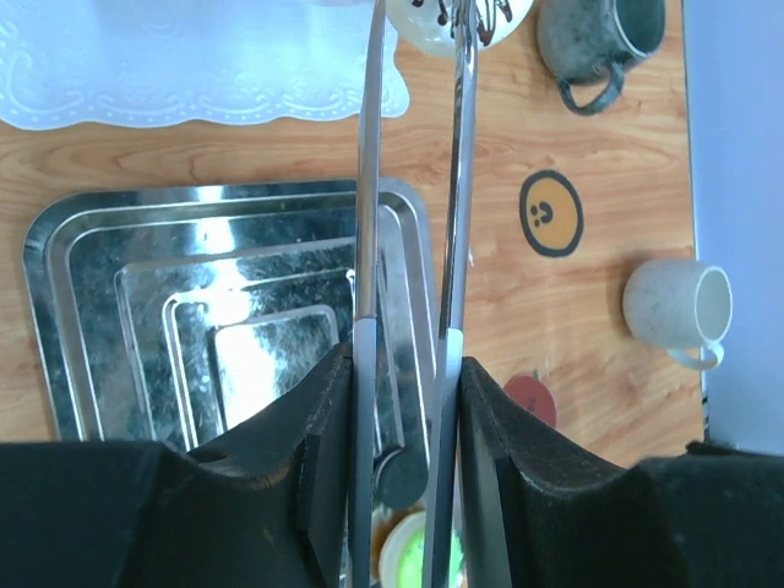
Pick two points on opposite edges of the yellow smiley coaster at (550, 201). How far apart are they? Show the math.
Real span ≈ 8.2 cm
Opposite edges: (551, 170), (551, 256)
Span in pixels = 256 - 170 = 86 px
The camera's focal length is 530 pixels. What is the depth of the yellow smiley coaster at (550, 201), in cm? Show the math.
Depth = focal length * real span / span in pixels = 530 * 8.2 / 86 = 50.5 cm
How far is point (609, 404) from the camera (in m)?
0.572
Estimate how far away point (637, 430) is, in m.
0.605
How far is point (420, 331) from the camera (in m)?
0.418
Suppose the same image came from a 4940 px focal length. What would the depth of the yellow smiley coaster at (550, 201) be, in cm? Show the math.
Depth = focal length * real span / span in pixels = 4940 * 8.2 / 86 = 471.0 cm
